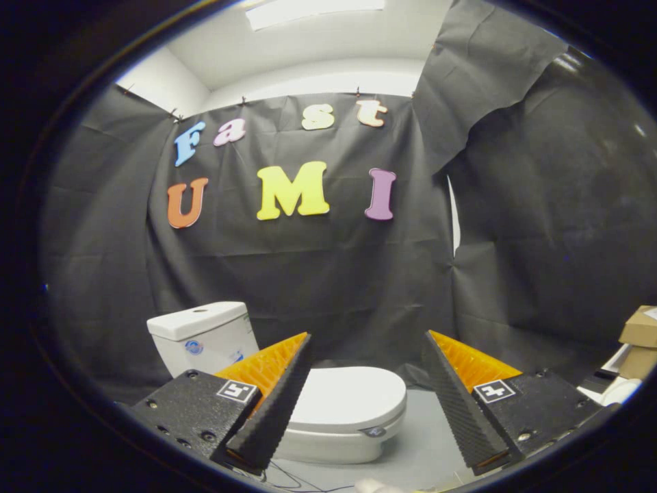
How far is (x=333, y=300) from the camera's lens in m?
1.17

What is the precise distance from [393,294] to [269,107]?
1646 millimetres

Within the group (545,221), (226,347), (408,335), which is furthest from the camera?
(408,335)

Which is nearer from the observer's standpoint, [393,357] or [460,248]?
[460,248]

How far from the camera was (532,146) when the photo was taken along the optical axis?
35.4 centimetres

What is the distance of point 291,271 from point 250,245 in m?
0.29

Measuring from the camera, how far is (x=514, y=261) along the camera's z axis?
0.53m

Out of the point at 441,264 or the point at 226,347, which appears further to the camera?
the point at 441,264

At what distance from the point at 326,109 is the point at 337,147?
1.289ft

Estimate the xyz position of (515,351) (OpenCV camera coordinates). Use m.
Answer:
(0.607, 0.419, 0.452)

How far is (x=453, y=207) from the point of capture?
3.114 ft

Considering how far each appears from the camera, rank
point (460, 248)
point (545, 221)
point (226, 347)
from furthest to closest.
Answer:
point (460, 248), point (226, 347), point (545, 221)

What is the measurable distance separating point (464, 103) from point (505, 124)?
275 mm

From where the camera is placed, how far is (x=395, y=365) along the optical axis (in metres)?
1.08

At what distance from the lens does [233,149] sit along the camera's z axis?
3.963 ft

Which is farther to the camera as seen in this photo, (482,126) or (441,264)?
(441,264)

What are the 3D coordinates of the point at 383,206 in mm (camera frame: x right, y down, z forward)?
(293, -251, 1154)

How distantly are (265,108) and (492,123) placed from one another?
1.41m

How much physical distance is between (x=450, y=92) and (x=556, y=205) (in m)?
0.79

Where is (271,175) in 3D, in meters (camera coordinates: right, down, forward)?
(-0.346, -0.463, 1.191)

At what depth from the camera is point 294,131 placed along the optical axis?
119.3 cm

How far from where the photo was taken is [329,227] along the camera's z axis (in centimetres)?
117.6

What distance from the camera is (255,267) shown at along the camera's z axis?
1.18m
